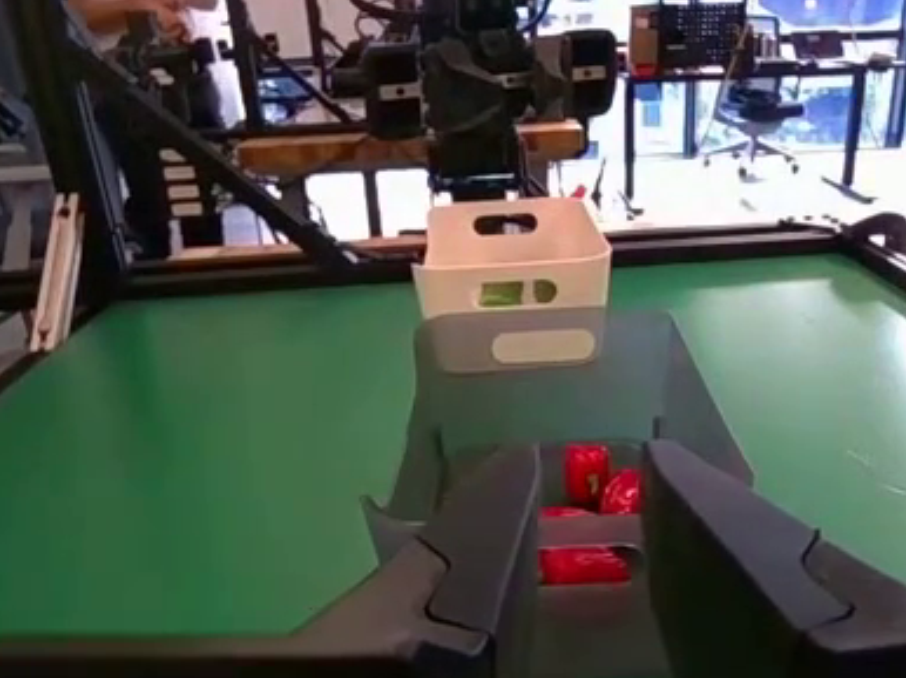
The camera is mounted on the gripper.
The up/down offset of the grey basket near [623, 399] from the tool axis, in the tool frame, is 5 inches down.
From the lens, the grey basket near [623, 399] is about 17 inches away.
